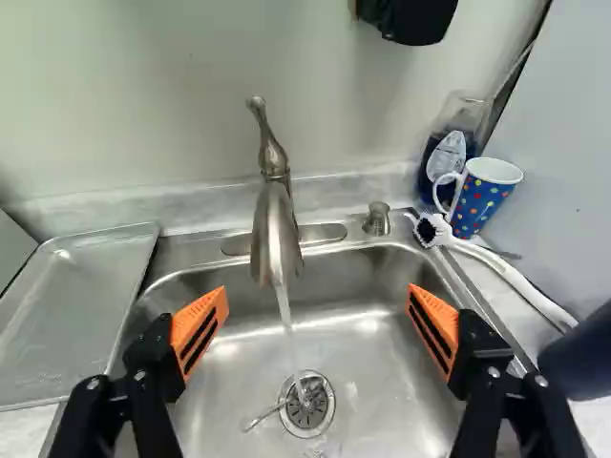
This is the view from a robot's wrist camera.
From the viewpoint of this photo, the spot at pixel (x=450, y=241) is 17 in away.
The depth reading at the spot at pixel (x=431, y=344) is 6 in.
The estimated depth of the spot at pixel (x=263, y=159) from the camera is 14 in.
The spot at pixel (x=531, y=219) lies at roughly 15 in from the camera.
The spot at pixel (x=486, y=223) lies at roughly 19 in from the camera.
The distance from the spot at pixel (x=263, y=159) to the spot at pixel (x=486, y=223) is 18 in.
